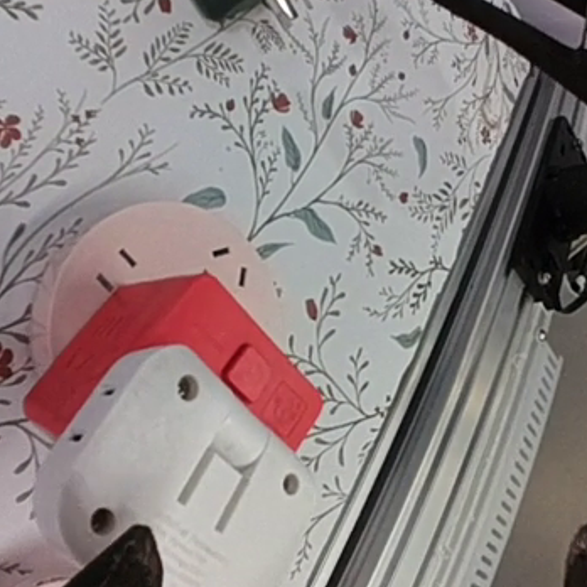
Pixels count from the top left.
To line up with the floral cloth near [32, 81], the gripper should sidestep left.
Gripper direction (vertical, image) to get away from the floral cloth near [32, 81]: down.
